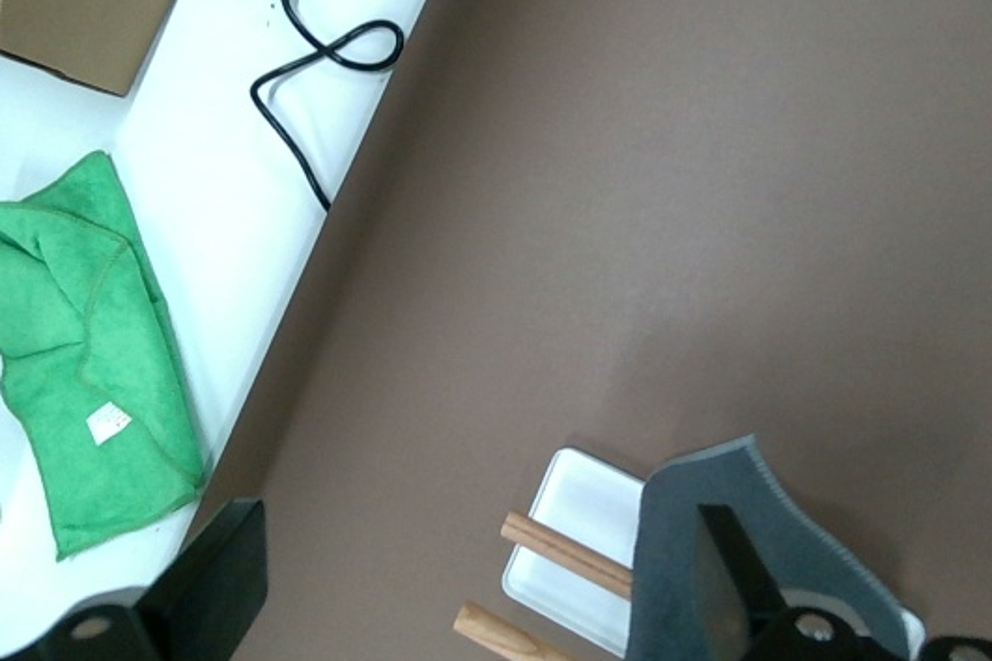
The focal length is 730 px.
[request] What's the biggest dimension of the towel at (60,279), in millimeters? No need to be exact.
[reply] 278 mm
[request] How far away from the viewer does the towel at (60,279) sit, in millimeters? No need to be exact.
[reply] 553 mm
